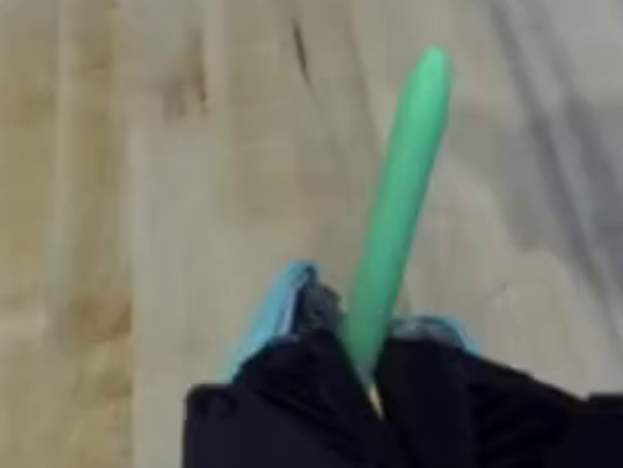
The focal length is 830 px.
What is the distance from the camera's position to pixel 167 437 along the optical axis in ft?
1.234

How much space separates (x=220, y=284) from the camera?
16.58 inches

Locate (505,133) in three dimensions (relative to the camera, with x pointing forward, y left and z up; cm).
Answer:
(47.1, -10.1, 5.2)

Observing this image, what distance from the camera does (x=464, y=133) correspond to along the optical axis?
471 mm

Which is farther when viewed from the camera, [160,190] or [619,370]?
[160,190]

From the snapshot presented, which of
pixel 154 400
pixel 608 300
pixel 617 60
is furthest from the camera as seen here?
pixel 617 60

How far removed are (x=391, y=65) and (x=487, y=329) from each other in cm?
17.3

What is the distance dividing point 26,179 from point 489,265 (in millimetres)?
255

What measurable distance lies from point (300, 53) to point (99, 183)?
144mm

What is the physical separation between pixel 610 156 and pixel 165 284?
0.237 m

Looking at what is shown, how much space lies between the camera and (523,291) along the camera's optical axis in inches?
16.48

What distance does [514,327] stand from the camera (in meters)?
0.408

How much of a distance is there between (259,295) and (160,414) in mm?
78

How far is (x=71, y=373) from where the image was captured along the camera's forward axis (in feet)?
1.291

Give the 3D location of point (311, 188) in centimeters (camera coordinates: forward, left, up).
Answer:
(45.4, 0.1, 2.4)

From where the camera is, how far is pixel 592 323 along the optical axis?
0.408 meters

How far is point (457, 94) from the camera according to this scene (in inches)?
19.13

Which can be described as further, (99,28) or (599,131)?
(99,28)

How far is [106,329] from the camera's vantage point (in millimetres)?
407

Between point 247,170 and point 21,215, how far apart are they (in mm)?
128

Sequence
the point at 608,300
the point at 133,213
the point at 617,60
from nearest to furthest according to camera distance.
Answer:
1. the point at 608,300
2. the point at 133,213
3. the point at 617,60

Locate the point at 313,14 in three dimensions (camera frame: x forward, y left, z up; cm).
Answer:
(52.5, 0.0, 13.3)

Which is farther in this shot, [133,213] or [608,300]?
[133,213]
